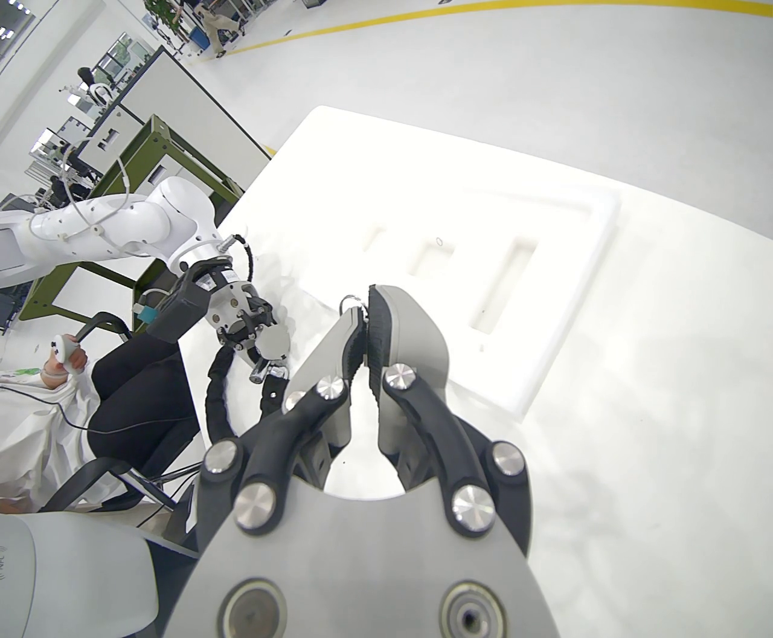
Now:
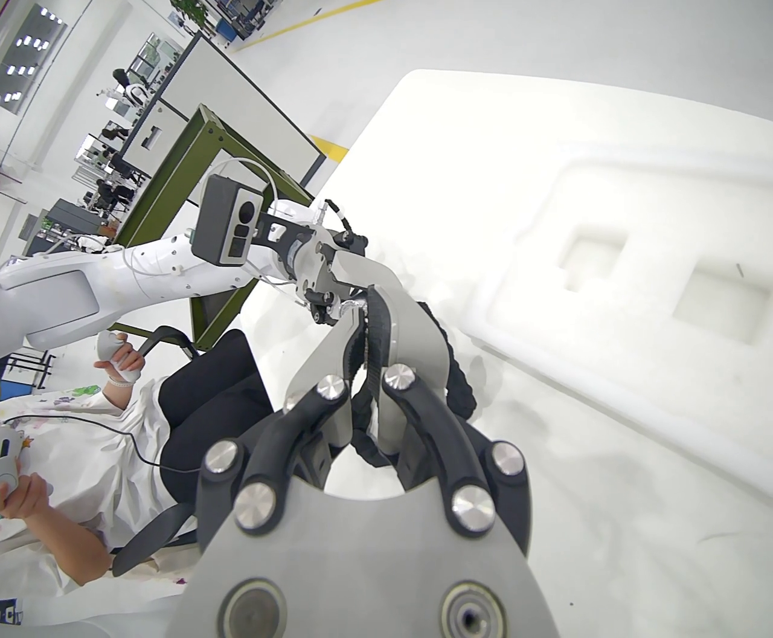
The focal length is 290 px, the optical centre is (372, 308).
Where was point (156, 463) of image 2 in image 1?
[84, 427]
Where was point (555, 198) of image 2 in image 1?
[365, 205]
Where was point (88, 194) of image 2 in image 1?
[40, 191]
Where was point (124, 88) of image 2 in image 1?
[88, 86]
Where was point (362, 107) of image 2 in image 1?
hidden
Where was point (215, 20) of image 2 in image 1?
[189, 27]
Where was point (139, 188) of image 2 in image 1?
[94, 187]
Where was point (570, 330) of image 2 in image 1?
[354, 286]
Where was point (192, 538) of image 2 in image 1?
[115, 505]
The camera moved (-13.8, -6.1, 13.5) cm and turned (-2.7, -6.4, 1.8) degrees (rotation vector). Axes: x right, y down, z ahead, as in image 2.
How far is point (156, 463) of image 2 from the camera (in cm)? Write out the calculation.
Match in image 1: (84, 427)
Lens distortion: too large to triangulate
Depth ≈ 61.6 cm
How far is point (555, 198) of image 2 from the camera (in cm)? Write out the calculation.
Match in image 1: (365, 205)
Lens distortion: too large to triangulate
Depth ≈ 25.4 cm
